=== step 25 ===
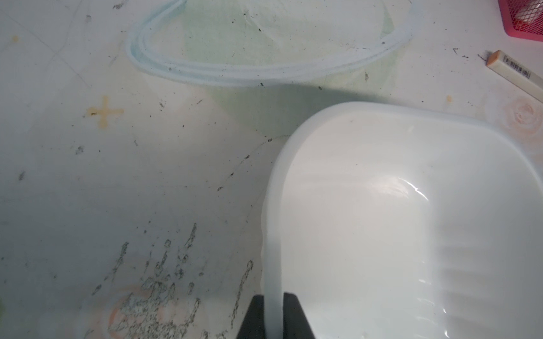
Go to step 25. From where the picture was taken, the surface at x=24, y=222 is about 0.138 meters away.
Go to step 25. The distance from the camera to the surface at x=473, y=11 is 0.233 meters.
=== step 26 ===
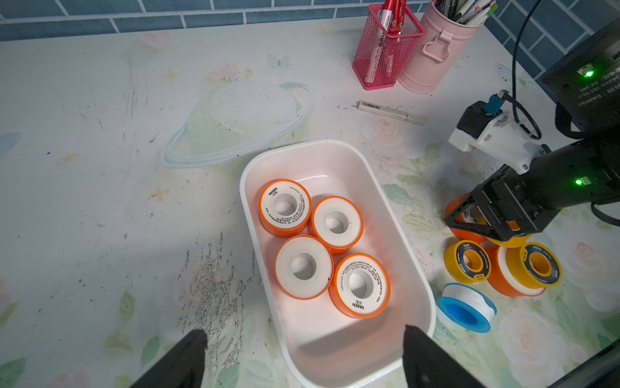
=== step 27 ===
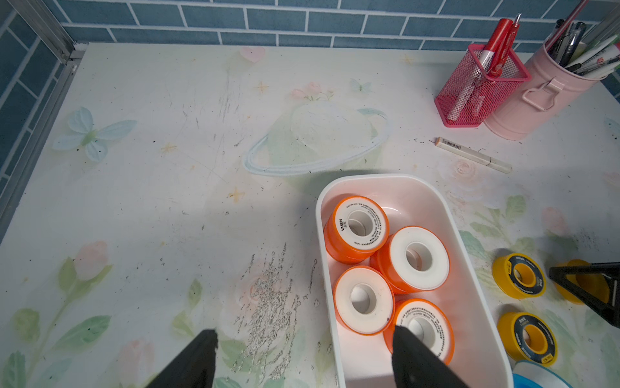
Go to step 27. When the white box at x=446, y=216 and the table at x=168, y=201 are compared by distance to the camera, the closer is the white box.
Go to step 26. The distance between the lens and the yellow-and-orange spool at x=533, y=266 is 0.296 meters.
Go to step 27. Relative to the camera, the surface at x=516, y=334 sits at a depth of 0.261 meters.
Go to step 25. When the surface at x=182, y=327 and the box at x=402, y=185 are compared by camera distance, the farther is the box at x=402, y=185.
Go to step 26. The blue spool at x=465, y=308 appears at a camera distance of 0.249 meters.
